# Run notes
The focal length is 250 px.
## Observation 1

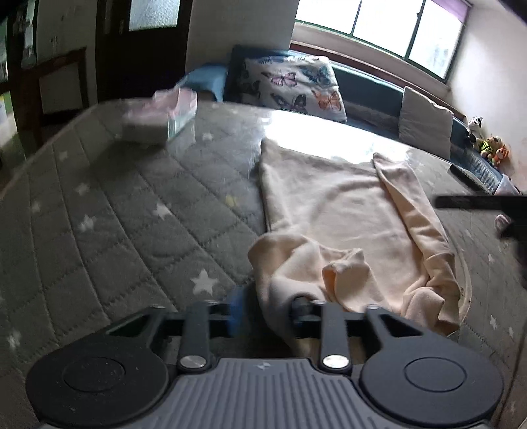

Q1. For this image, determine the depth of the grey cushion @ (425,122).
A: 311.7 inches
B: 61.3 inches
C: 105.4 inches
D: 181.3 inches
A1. B

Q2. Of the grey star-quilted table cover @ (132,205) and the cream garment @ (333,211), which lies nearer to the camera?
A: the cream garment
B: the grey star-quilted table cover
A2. B

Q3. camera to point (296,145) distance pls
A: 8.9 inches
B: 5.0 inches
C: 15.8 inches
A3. C

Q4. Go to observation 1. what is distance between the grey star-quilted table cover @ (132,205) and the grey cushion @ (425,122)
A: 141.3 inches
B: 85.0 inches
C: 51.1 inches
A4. B

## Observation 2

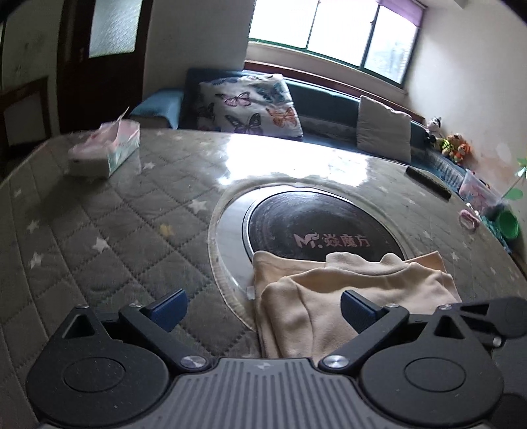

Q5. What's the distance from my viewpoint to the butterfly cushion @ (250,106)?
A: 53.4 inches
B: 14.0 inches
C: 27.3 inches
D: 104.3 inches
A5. A

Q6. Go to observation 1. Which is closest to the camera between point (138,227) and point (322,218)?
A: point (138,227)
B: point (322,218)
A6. A

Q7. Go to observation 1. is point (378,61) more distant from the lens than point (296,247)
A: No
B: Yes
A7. B

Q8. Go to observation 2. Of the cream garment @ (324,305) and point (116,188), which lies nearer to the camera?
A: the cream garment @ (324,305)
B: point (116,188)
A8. A

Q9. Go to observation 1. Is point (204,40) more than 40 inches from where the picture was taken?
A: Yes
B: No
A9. A

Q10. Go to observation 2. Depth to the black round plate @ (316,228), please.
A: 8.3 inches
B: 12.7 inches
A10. B

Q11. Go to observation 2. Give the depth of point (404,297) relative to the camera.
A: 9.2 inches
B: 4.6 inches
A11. A

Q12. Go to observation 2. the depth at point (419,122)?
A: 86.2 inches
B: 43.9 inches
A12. A

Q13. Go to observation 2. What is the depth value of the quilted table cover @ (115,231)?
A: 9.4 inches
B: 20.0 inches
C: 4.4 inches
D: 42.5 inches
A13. A

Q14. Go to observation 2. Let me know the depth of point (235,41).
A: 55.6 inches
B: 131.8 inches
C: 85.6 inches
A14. A

